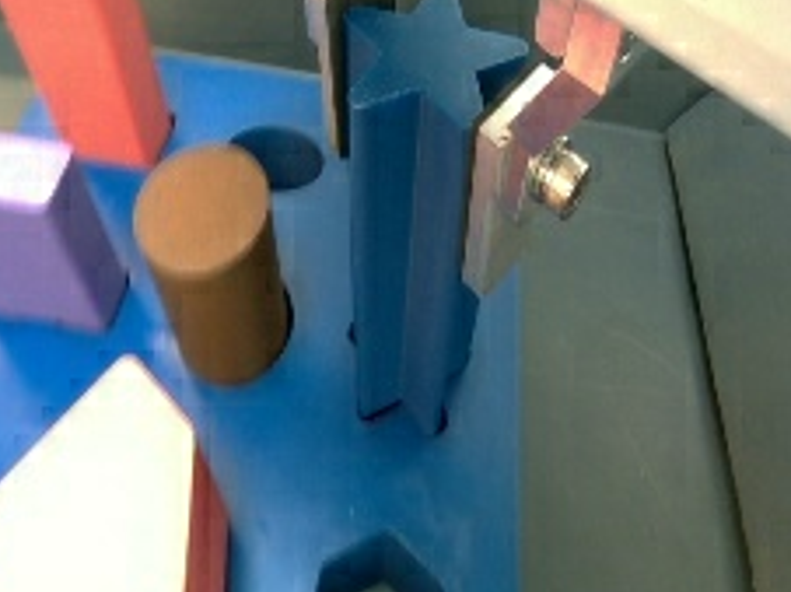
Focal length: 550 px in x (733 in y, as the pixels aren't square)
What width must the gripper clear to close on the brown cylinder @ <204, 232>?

3.4 cm

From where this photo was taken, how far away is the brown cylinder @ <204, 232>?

16.1 cm

